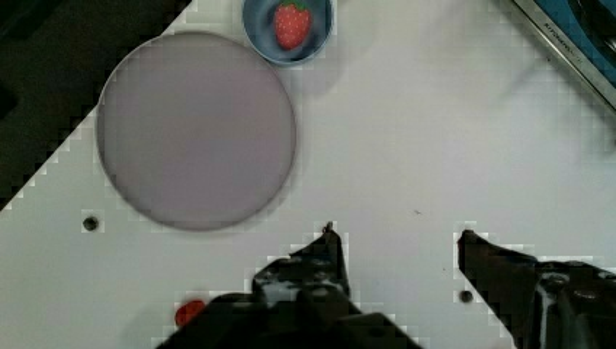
Depth check: which is nearer the camera, pixel (157, 82) or pixel (278, 327)?
pixel (278, 327)
Is the gap between the camera and pixel (247, 130) smaller than 0.9 metres?
yes
Judge whether pixel (131, 90) lies more than 0.21 metres away from the camera.
yes
What is the true 3D distance from pixel (350, 252) to pixel (247, 130) (m)?
0.188 metres
Is pixel (480, 311) less than 0.99 metres away from where the picture was taken?
yes
How far apart, point to point, are pixel (480, 311) and pixel (465, 309) (m)?
0.018 metres
How far away from the viewer does pixel (350, 252) sit (m)?
0.530 metres
Report the depth value at pixel (465, 309). In m, please.
0.529 metres
